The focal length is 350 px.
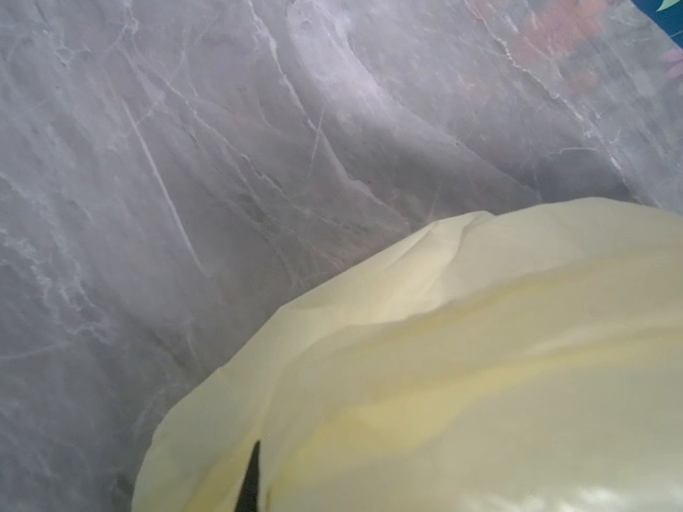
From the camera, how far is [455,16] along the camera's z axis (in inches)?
9.04

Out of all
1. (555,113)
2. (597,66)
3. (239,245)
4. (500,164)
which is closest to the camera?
(239,245)

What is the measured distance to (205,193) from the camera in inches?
5.07

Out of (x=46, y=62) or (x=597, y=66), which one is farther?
(x=597, y=66)

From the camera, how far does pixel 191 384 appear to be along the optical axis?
0.114 m

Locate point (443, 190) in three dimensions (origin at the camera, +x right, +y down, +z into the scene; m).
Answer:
(0.050, -0.031, 0.194)

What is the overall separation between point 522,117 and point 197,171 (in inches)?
8.09

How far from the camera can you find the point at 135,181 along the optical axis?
0.382 feet

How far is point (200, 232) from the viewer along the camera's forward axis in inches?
4.92

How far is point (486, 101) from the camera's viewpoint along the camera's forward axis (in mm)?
228

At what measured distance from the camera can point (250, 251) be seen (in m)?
0.134

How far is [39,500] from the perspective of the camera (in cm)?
8.7

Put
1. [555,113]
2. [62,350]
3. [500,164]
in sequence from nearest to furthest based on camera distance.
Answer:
1. [62,350]
2. [500,164]
3. [555,113]

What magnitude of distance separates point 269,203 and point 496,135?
15.1 cm

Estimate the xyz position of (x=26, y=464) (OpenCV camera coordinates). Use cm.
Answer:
(-9.0, 5.7, 8.7)

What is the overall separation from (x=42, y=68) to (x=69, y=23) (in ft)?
0.066

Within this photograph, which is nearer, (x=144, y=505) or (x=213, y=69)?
(x=144, y=505)

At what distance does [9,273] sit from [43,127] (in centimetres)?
4.8

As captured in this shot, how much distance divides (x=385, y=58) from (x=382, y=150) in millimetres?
51

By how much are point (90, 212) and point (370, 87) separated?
0.460ft

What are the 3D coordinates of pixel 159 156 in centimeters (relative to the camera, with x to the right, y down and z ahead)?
(-6.8, -3.5, 12.2)

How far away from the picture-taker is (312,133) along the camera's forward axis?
6.28 inches

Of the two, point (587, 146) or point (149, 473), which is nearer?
point (149, 473)
